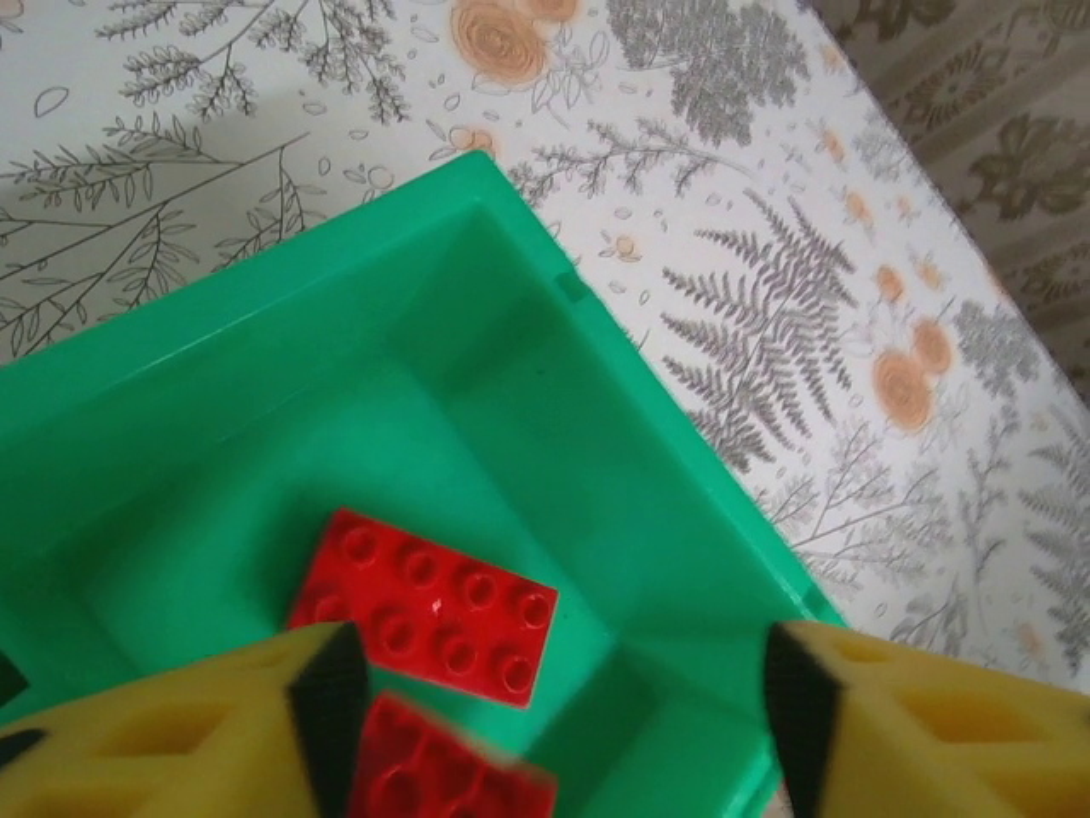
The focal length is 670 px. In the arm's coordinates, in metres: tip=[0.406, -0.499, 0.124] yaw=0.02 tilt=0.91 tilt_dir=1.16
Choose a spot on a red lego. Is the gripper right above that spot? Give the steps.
Red lego: at (445, 617)
Where the gripper would land: (414, 652)
Gap right in the picture: about 0.007 m
Gap up in the picture: about 0.008 m
Picture right, in the arm's axes = (cos(yaw), sin(yaw)) = (cos(0.02), sin(0.02)) = (1.000, 0.020)
Picture up, in the arm's axes = (-sin(yaw), cos(yaw)) = (-0.020, 1.000)
Move = gap right * picture right + gap up * picture up = 0.007 * (1.000, 0.020) + 0.008 * (-0.020, 1.000) = (0.007, 0.008) m
Goal = tip + move = (0.406, -0.499) + (0.007, 0.008) = (0.413, -0.491) m
Length of the move = sqrt(0.007^2 + 0.008^2) = 0.011 m
Lined up (within 0.02 m)? 0.011 < 0.02, so yes
